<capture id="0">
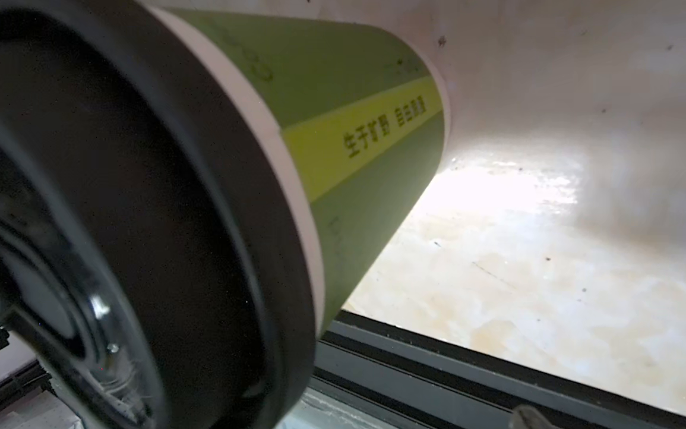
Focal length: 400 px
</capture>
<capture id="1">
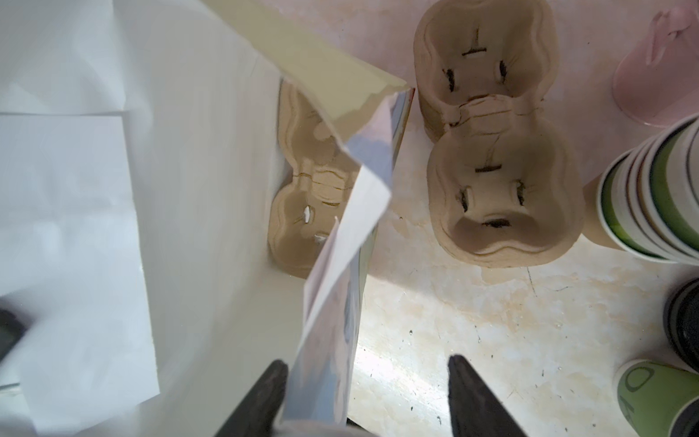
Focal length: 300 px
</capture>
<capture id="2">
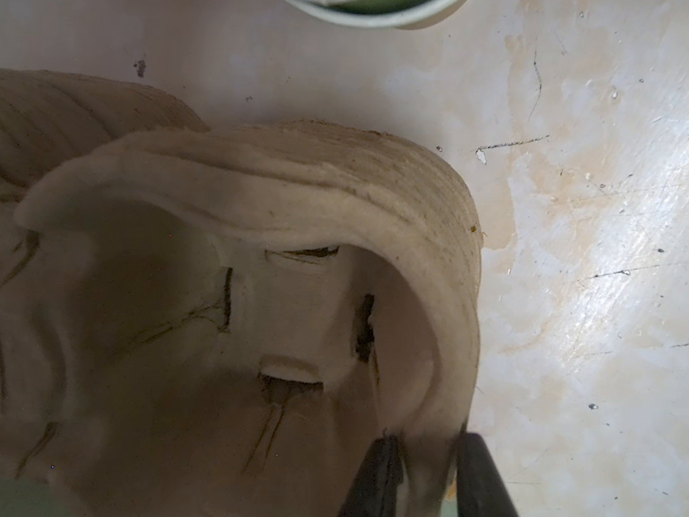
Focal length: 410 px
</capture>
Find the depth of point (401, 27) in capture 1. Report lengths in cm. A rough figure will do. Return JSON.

{"estimate_cm": 39}

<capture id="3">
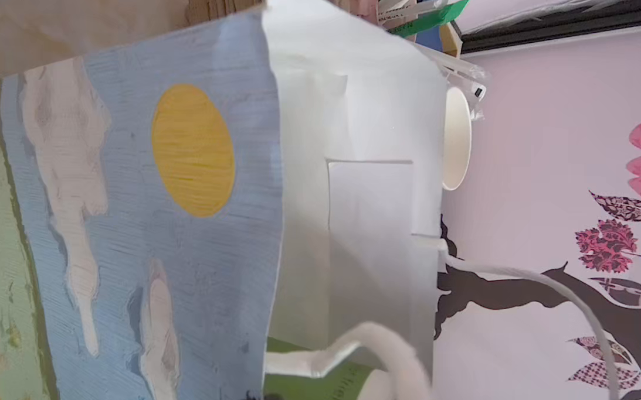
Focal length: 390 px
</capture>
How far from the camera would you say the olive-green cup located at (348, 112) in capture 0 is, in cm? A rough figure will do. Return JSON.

{"estimate_cm": 8}

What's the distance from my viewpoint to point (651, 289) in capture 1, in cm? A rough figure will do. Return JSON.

{"estimate_cm": 28}

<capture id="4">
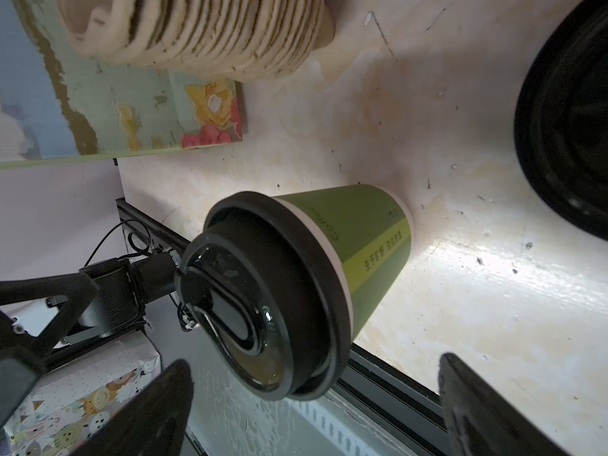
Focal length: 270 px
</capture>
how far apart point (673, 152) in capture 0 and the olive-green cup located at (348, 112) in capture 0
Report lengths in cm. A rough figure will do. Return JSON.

{"estimate_cm": 10}

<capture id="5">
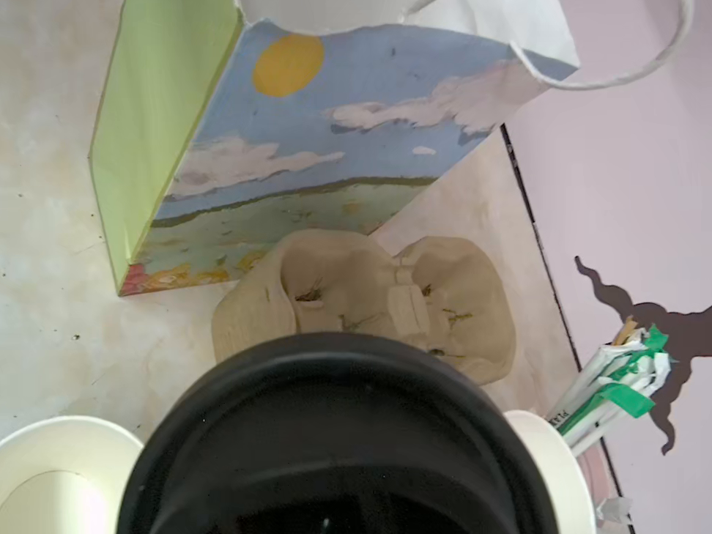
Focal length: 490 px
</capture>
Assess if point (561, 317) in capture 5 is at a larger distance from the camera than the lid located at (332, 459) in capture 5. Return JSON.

{"estimate": true}

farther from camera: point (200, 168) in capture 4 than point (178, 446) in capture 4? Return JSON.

{"estimate": true}

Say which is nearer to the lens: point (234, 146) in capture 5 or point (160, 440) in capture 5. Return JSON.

{"estimate": "point (160, 440) in capture 5"}

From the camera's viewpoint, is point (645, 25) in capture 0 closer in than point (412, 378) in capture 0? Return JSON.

{"estimate": true}

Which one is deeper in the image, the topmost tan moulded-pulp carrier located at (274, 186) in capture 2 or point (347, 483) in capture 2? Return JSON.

{"estimate": "point (347, 483) in capture 2"}

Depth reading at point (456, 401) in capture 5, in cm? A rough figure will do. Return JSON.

{"estimate_cm": 9}

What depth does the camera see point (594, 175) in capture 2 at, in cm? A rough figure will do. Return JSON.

{"estimate_cm": 18}

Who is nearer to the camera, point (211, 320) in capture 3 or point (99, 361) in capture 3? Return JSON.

{"estimate": "point (211, 320) in capture 3"}

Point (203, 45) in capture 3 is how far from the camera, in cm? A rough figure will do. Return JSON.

{"estimate_cm": 9}

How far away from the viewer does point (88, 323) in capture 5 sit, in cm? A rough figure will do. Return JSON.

{"estimate_cm": 34}

